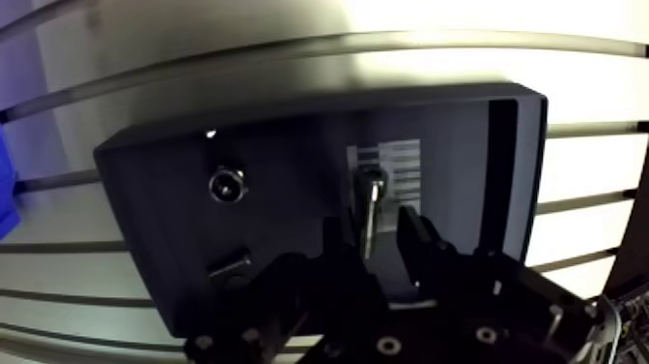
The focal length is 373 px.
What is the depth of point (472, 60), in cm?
16.1
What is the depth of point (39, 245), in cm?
22.3
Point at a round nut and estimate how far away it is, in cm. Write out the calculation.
Location: (228, 184)
Opposite edges: (208, 185), (245, 185)
Span in pixels = 245 − 208 = 37 px
Real span ≈ 1.8 cm
Distance = focal length × real span / span in pixels = 373 × 1.8 / 37 = 18.1 cm
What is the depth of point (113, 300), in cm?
24.3
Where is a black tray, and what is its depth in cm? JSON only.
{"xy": [145, 222], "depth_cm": 18.5}
